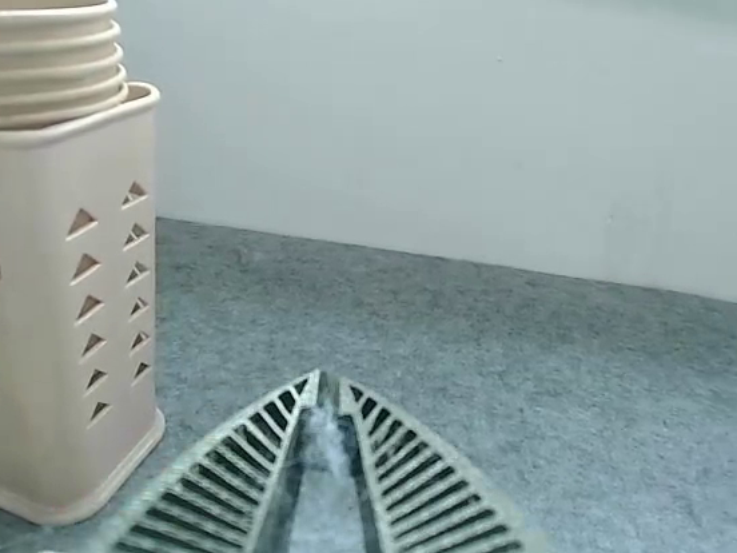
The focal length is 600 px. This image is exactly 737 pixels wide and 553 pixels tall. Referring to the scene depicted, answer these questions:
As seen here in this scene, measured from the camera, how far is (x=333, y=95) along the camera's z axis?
430 mm

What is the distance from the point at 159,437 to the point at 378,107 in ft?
0.887

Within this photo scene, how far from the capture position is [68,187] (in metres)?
0.176

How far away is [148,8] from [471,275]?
0.971 feet

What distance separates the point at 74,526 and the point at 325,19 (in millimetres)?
332

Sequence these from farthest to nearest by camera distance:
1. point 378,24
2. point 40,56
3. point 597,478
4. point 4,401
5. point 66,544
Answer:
point 378,24 > point 597,478 > point 66,544 > point 4,401 > point 40,56

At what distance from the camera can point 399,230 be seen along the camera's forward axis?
0.478m

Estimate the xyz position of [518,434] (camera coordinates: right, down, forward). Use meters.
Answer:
(0.079, 0.083, 0.317)

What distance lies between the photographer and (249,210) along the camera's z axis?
0.474 meters

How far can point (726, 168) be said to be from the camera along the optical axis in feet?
1.465

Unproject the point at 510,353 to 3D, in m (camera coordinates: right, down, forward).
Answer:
(0.090, 0.049, 0.381)

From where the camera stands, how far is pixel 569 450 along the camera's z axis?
0.313m

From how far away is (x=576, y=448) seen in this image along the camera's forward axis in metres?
0.315

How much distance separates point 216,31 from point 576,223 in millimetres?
300

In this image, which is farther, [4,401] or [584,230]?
[584,230]

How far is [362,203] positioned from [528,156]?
0.129m

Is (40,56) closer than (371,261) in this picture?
Yes

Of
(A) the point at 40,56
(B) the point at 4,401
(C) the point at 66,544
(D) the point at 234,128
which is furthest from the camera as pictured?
(D) the point at 234,128

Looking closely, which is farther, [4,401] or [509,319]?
[509,319]

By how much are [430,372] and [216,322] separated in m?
0.132

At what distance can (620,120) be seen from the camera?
17.03 inches

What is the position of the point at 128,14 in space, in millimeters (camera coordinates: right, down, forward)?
(-162, -177, 408)

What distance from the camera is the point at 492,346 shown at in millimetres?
386
